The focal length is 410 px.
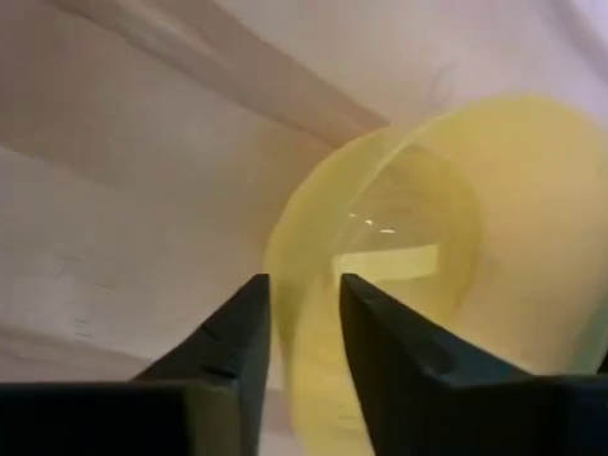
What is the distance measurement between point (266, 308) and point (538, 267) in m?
0.153

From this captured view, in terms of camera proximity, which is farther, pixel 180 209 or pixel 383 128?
pixel 383 128

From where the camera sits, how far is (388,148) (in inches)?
5.46

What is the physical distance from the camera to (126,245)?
0.120 meters

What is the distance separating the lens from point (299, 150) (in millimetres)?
135

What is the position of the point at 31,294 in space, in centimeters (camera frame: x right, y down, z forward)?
(-7.8, 1.9, 11.3)

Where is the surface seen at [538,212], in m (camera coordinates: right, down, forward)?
(0.098, -0.007, 0.180)

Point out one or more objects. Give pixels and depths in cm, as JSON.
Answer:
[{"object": "small yellow bowl", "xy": [480, 215], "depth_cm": 16.8}]

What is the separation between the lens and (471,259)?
0.571 feet

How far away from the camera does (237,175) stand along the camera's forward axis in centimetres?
12.9

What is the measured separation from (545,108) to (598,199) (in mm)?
59

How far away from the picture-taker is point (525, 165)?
0.169 metres

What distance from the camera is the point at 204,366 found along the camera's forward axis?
0.198 feet

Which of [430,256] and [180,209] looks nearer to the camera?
[180,209]

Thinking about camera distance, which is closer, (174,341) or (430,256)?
(174,341)

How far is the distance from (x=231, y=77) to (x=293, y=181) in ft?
0.123

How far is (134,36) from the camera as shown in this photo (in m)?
0.108

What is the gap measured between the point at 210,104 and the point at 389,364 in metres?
0.087
